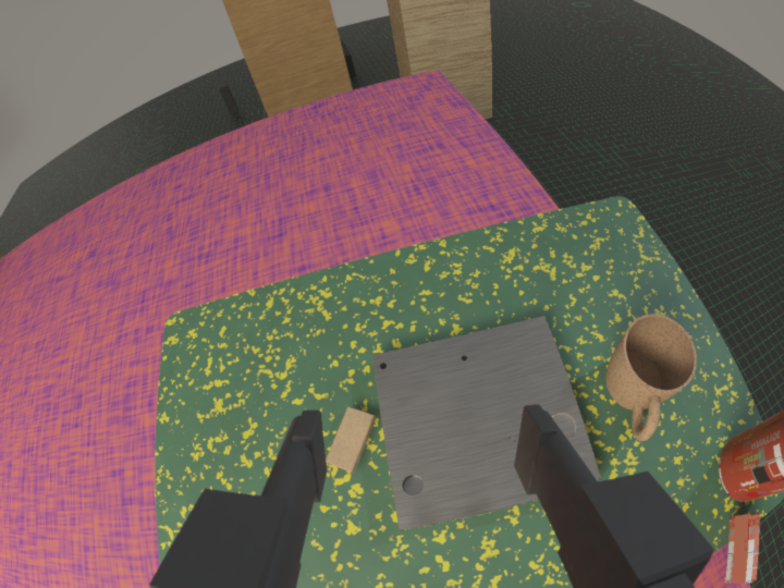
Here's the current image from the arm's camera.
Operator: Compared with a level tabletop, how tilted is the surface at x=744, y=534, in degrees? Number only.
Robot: 88
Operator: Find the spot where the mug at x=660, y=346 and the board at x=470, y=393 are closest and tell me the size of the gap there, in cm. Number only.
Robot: 3.7
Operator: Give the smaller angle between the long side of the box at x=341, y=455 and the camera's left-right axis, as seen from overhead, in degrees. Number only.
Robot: 70
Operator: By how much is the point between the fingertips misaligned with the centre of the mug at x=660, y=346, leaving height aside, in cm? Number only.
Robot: 20.3
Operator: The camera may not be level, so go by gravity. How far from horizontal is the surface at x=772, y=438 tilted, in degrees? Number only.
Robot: 90
